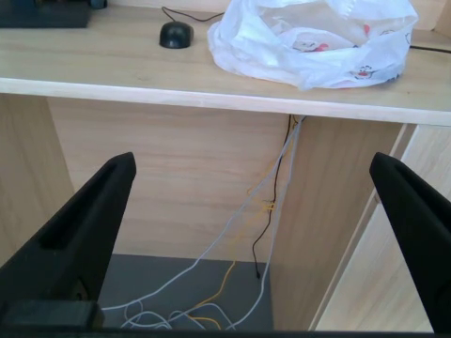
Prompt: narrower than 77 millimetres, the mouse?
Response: yes

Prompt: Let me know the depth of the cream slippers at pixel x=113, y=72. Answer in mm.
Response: I'd need a view that shows the cream slippers, and this one doesn't.

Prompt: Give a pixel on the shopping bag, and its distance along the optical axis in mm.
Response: x=318, y=42, 503 millimetres

